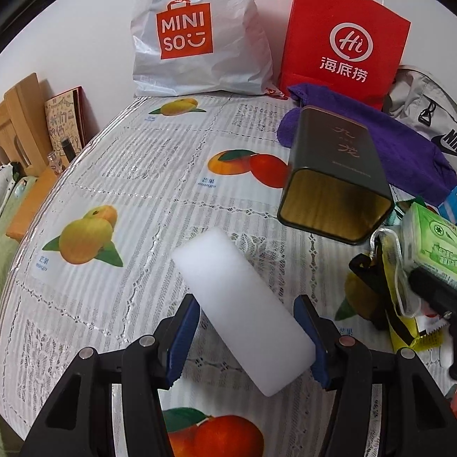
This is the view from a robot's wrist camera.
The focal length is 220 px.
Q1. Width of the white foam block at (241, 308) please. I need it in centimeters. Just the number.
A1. 2.8

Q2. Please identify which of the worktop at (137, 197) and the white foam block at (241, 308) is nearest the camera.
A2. white foam block

